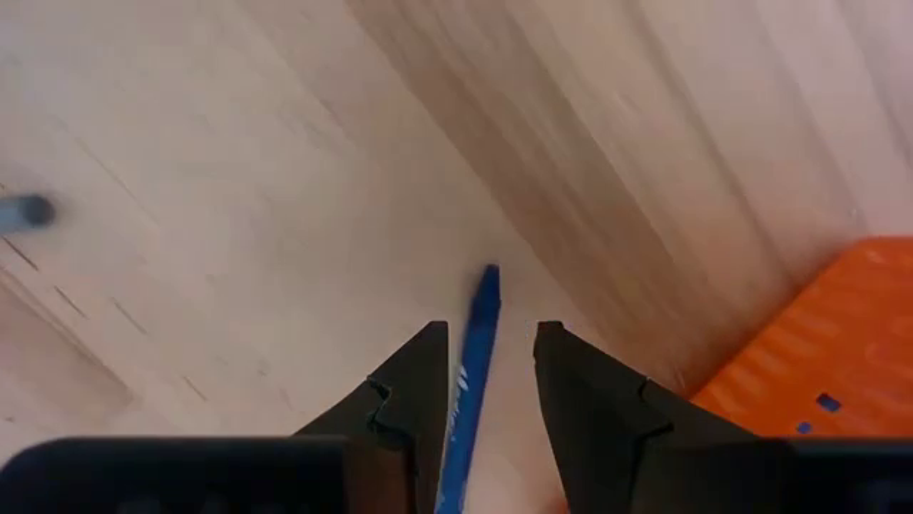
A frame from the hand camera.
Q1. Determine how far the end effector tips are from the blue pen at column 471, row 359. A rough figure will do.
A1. about 0.02 meters

